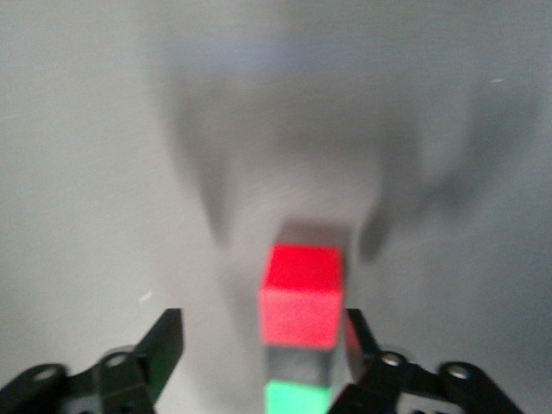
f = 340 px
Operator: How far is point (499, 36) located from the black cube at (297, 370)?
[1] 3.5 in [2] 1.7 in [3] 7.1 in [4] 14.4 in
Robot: [3] 7.1 in
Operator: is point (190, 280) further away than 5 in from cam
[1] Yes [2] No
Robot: [1] Yes
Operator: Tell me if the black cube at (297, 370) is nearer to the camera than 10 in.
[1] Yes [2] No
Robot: [1] Yes
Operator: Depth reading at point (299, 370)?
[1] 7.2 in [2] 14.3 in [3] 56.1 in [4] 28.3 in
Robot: [1] 7.2 in
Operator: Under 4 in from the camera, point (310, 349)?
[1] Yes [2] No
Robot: [2] No
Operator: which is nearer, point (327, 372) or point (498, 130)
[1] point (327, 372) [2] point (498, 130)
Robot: [2] point (498, 130)
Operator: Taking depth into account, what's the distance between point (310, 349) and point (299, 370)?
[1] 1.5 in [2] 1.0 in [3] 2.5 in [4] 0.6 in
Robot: [4] 0.6 in
